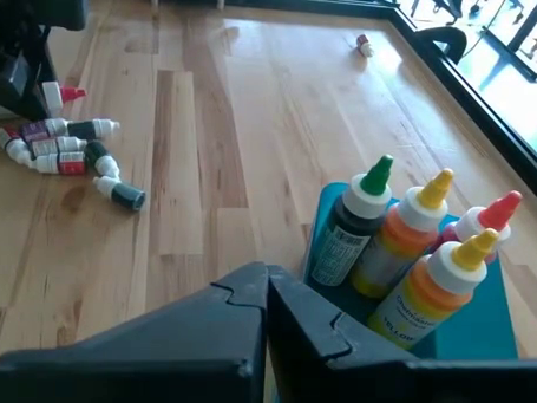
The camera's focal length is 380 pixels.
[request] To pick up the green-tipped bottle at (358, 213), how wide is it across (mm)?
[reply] 32 millimetres
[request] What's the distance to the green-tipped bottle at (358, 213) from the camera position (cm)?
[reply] 24.4 centimetres
